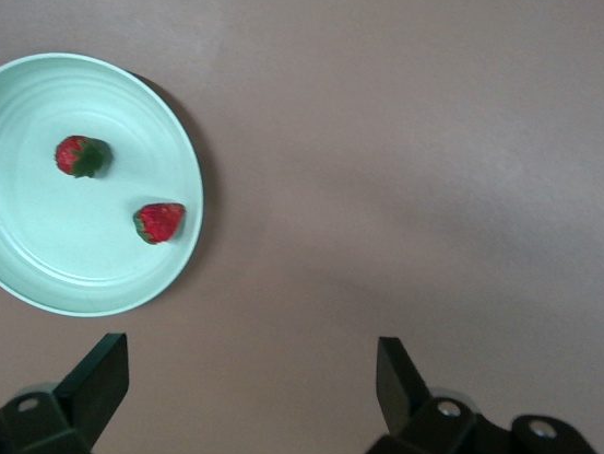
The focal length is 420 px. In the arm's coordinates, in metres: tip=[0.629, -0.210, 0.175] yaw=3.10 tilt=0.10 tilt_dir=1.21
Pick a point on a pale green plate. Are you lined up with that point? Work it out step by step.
Pale green plate: pixel (31, 245)
Where the gripper would land: (273, 239)
Gap right in the image ≈ -0.198 m
Gap up in the image ≈ -0.003 m
Image right, in the arm's axes = (cos(yaw), sin(yaw)) = (cos(3.10), sin(3.10)) = (-0.999, 0.042)
Image up, in the arm's axes = (-sin(yaw), cos(yaw)) = (-0.042, -0.999)
Move = gap right × image right + gap up × image up = -0.198 × (-0.999, 0.042) + (-0.003) × (-0.042, -0.999) = (0.198, -0.005) m
Goal = tip + move = (0.629, -0.210) + (0.198, -0.005) = (0.827, -0.215) m
Length of the move = √(0.198² + (-0.005)²) = 0.198 m
Lined up (within 0.02 m)? 0.198 ≥ 0.02, so no
